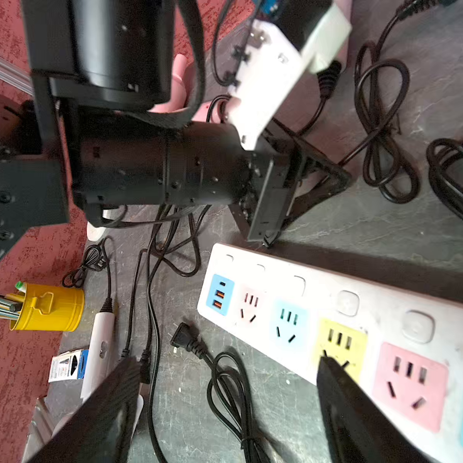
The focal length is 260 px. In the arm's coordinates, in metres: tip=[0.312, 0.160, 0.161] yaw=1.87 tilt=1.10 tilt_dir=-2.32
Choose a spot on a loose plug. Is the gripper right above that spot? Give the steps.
Loose plug: pixel (182, 340)
Going straight down, the gripper lands at: (353, 365)
Gap right in the image ~ -0.202 m
Gap up in the image ~ 0.016 m
Image right, in the arm's axes = (cos(yaw), sin(yaw)) = (cos(1.87), sin(1.87)) = (-0.295, 0.956)
Image up, in the arm's axes = (-sin(yaw), cos(yaw)) = (-0.956, -0.295)
Move = gap right * image right + gap up * image up = -0.202 * (-0.295, 0.956) + 0.016 * (-0.956, -0.295) = (0.044, -0.198) m
Target = tip + move = (0.312, 0.160) + (0.044, -0.198) = (0.356, -0.038) m
Distance to move = sqrt(0.044**2 + (-0.198)**2) = 0.203 m
Lined up (within 0.02 m)? 0.203 >= 0.02, so no
